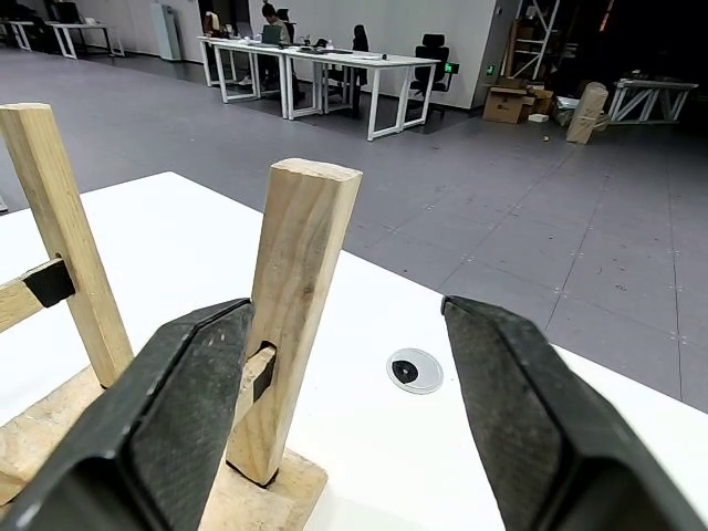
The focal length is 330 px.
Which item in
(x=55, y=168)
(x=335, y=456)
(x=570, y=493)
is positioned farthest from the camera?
(x=335, y=456)

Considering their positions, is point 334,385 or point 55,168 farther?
point 334,385

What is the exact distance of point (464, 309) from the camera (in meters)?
0.088

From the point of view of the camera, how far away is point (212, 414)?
0.076 meters

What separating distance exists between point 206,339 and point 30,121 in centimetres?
15.3

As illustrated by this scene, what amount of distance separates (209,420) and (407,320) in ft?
1.164

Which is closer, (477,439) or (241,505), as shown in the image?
(477,439)

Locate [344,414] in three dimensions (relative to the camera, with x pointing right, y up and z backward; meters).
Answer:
(-0.005, -0.119, -0.313)

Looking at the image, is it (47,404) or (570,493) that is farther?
(47,404)

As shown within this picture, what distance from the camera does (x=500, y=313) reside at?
0.252ft

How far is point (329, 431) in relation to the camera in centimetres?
29.9

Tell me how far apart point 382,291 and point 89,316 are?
1.049 feet

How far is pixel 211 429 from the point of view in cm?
7.6

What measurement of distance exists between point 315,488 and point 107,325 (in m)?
0.179

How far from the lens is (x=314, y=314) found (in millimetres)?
167

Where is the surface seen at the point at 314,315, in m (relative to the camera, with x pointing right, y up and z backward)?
(-0.018, -0.015, -0.167)

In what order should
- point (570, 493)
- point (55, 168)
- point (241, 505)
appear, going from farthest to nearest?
point (241, 505) > point (55, 168) > point (570, 493)

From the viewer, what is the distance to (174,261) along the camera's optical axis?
0.483 metres

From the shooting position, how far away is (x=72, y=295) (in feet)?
0.676

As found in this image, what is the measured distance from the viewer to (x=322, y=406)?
0.319 metres

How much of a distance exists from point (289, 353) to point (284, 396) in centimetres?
3.1

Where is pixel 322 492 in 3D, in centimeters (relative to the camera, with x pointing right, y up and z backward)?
(-2.1, -15.7, -25.6)

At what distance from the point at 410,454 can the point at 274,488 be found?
0.384 ft
